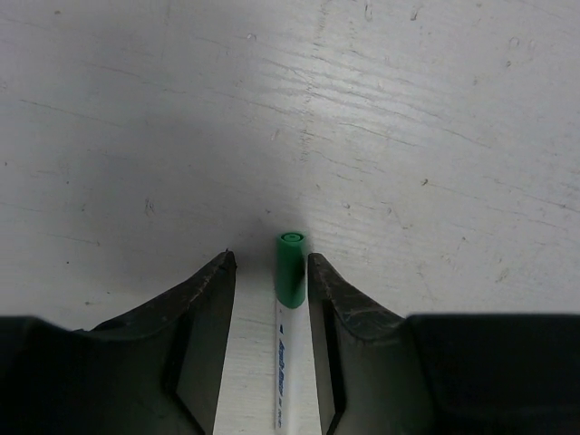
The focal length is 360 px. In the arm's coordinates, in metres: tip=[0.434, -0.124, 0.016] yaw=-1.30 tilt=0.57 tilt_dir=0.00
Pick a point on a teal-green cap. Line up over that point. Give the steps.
Teal-green cap: pixel (291, 244)
Spot straight below the gripper: (269, 258)
Error right in the image: about 0.009 m
Error up in the image: about 0.009 m
Image right, in the arm's axes = (cos(yaw), sin(yaw)) = (cos(-1.30), sin(-1.30)) = (0.267, -0.964)
Image up, in the arm's axes = (-sin(yaw), cos(yaw)) = (0.964, 0.267)
Move = error right * image right + error up * image up = 0.009 * (0.267, -0.964) + 0.009 * (0.964, 0.267) = (0.011, -0.006) m
Target = tip + move = (0.434, -0.124) + (0.011, -0.006) = (0.445, -0.130) m
Distance to move = sqrt(0.011^2 + (-0.006)^2) = 0.013 m
Lined up before the move (within 0.02 m)? 0.013 < 0.02, so yes
